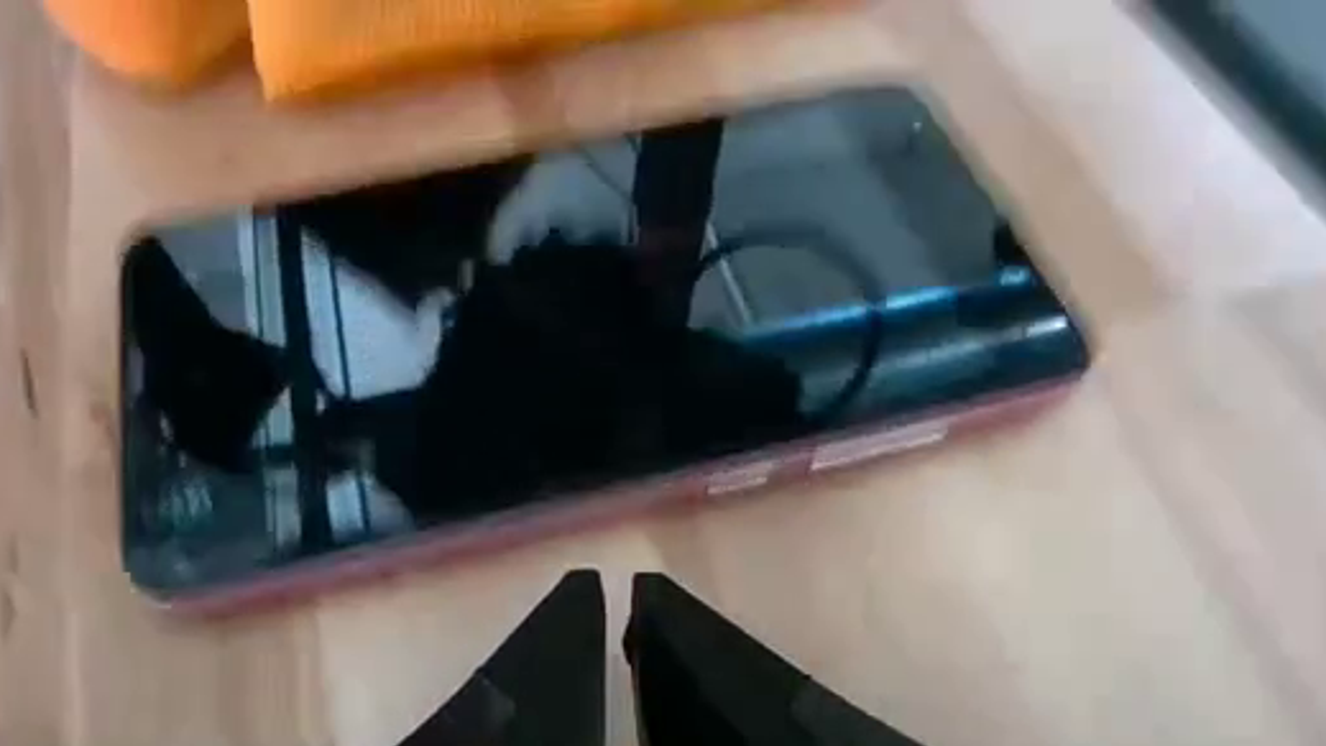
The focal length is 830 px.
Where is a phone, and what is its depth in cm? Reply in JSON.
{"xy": [491, 353], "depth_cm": 13.1}
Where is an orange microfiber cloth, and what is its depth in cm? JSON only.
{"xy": [338, 47], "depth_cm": 16.1}
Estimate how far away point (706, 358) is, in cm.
12.9
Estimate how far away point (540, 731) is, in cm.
6.3
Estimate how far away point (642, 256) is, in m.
0.138
